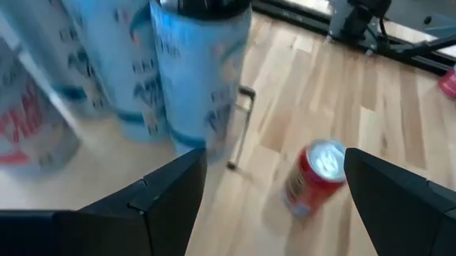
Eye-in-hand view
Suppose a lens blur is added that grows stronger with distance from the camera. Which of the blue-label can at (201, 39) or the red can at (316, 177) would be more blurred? The red can.
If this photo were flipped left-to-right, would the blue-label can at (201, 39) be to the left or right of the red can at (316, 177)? Right.
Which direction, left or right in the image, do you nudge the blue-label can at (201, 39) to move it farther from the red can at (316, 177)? Left.
